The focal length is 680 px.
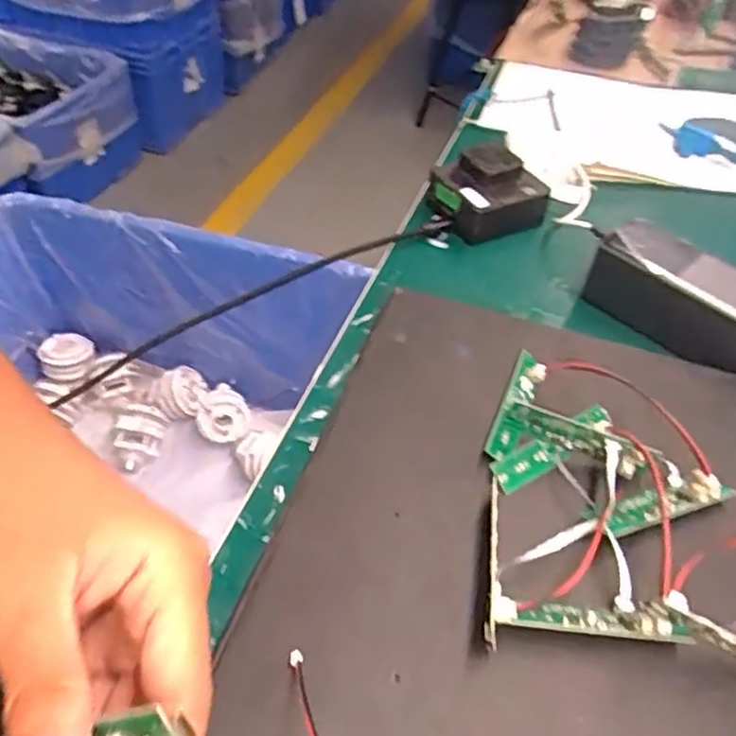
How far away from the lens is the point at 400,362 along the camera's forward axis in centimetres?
42.3

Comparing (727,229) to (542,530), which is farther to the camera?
(727,229)

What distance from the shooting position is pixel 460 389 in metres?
0.41

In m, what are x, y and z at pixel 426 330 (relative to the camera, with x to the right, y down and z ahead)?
(0.038, -0.024, 0.441)

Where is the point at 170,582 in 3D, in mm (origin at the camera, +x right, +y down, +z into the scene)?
(-57, 62, 198)

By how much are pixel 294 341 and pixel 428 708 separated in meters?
0.63

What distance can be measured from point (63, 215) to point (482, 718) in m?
0.80

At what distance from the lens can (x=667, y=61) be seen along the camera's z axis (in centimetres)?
74.6

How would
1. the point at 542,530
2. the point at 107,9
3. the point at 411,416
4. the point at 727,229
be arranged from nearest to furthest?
the point at 542,530, the point at 411,416, the point at 727,229, the point at 107,9

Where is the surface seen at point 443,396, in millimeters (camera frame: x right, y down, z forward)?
(44, 17, 400)

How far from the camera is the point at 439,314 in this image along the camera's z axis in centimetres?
45.2

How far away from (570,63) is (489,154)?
260mm

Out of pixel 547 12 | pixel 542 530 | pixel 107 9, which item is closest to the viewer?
pixel 542 530

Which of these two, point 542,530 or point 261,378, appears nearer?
point 542,530

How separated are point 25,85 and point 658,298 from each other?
1932 millimetres

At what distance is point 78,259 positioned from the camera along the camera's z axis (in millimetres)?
891

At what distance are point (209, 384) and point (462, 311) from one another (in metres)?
0.61

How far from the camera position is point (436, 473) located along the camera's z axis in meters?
0.36

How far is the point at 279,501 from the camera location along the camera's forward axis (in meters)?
0.37

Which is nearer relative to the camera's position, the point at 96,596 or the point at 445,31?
the point at 96,596

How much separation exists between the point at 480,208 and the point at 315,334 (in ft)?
1.27

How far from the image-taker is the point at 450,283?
20.44 inches

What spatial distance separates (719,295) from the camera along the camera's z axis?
41.9cm
